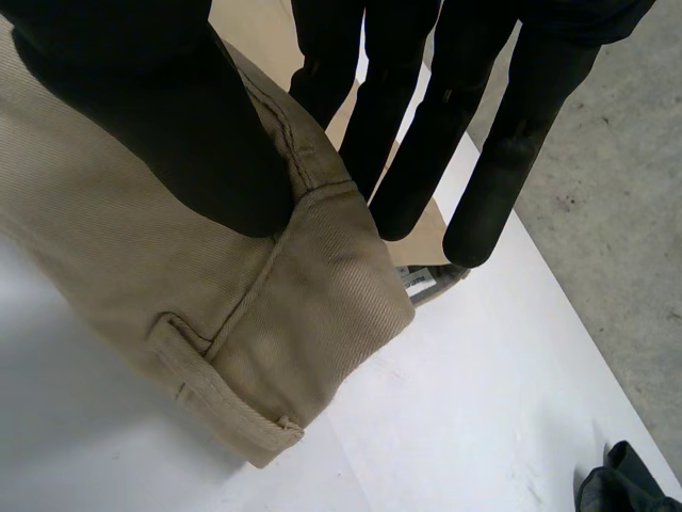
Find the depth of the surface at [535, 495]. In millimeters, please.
318

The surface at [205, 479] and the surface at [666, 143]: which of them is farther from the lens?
surface at [666, 143]

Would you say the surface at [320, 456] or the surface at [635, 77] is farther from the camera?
surface at [635, 77]

